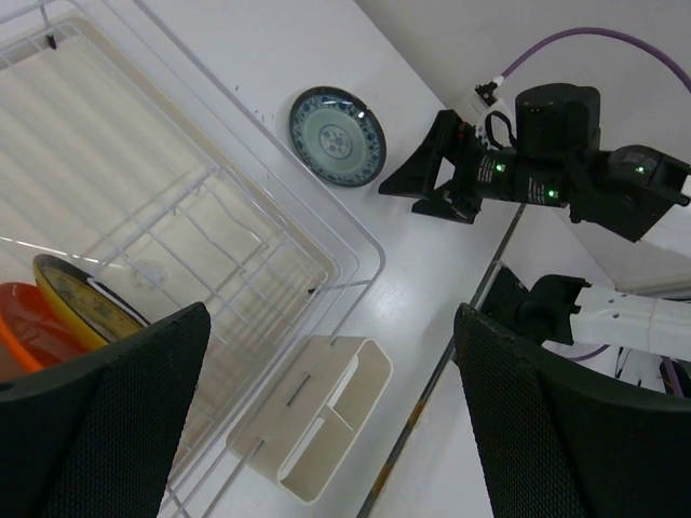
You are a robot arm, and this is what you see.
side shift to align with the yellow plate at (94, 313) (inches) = 6.4 to the left
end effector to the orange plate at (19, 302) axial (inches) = 2.9
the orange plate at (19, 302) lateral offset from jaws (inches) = 8.4 to the left
